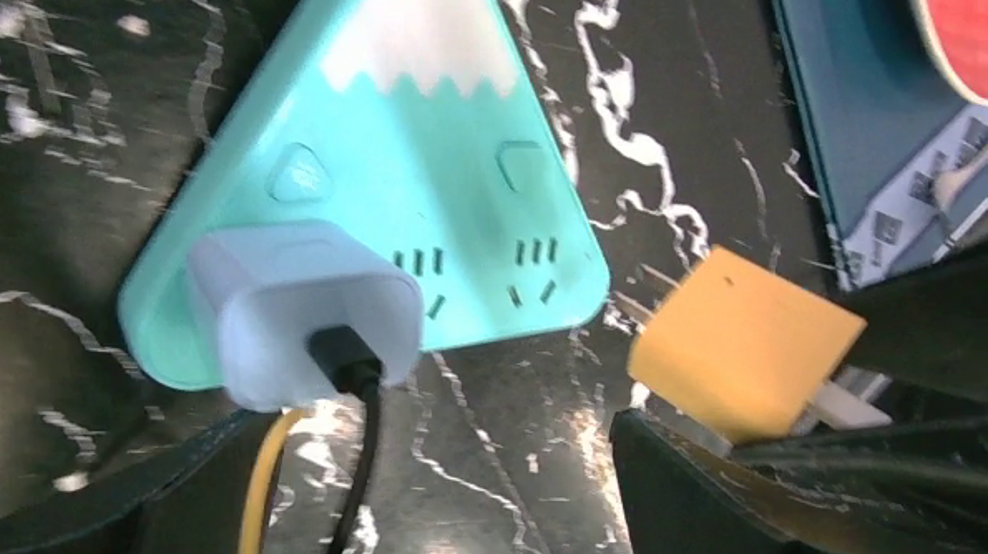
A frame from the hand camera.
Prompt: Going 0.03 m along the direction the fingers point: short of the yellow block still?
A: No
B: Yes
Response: A: No

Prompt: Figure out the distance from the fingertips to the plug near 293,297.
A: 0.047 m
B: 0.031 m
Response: A: 0.047 m

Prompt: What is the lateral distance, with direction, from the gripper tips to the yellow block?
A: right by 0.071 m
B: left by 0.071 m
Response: A: right by 0.071 m

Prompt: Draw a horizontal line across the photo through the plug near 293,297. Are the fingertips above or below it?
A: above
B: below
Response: B: below

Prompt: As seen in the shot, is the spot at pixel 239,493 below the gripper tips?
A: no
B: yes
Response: B: yes

